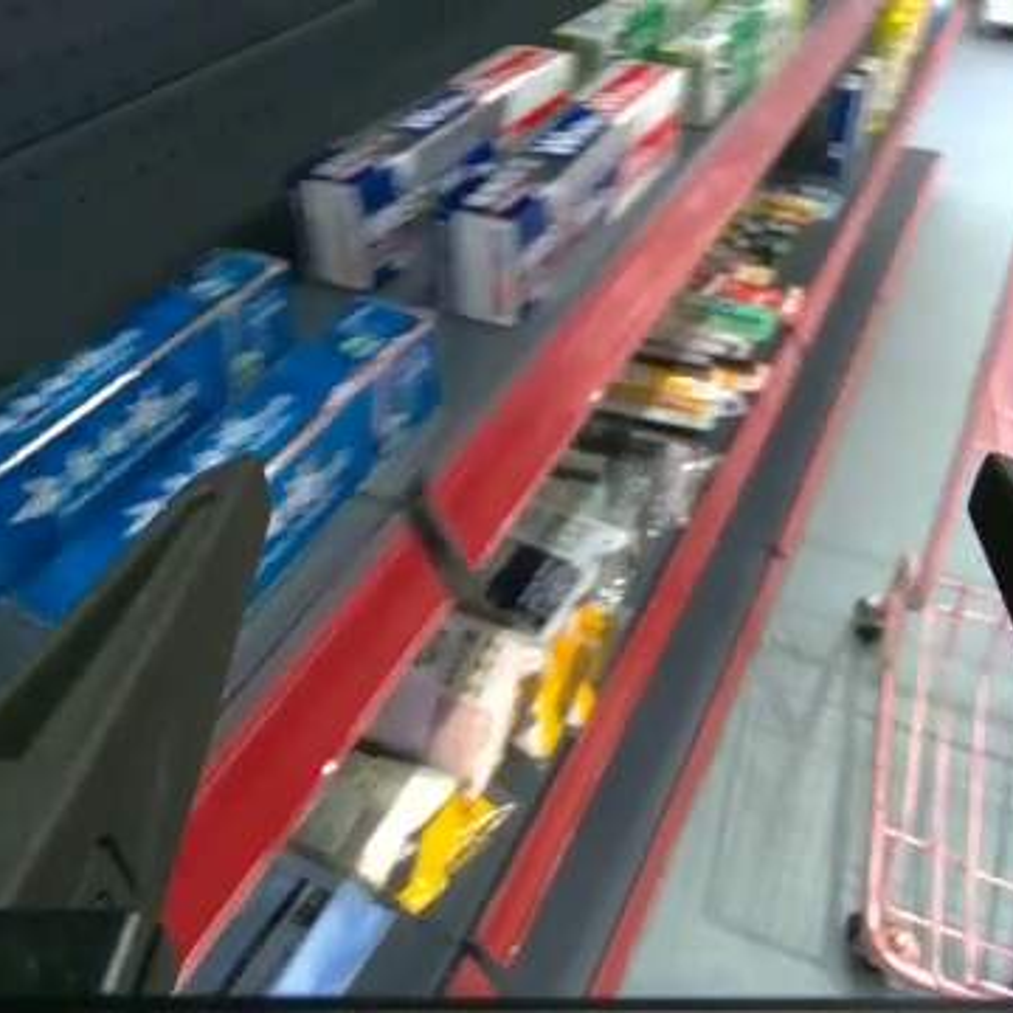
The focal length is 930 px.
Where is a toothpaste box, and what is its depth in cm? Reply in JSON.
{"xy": [536, 201], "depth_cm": 42.5}
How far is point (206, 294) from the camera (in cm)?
38.4
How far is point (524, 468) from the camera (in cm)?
40.9
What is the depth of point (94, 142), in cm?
53.6
